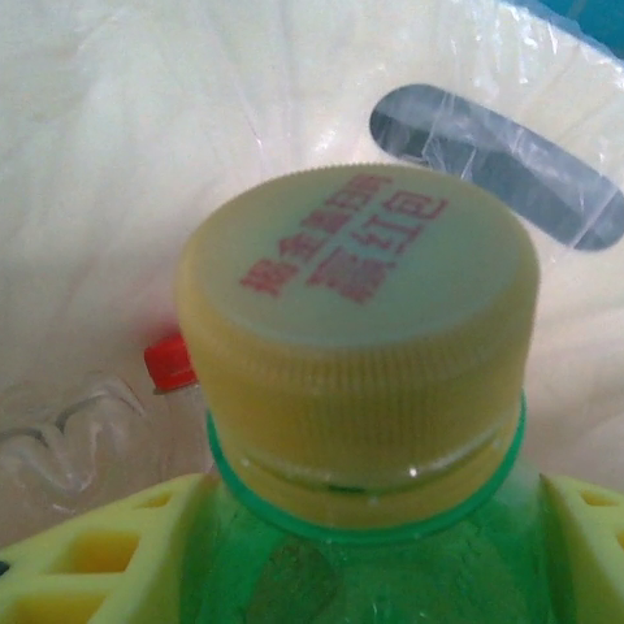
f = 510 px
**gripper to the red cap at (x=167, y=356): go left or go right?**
left

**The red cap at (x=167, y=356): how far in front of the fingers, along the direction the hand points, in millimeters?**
99

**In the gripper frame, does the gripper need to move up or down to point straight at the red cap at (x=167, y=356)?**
down

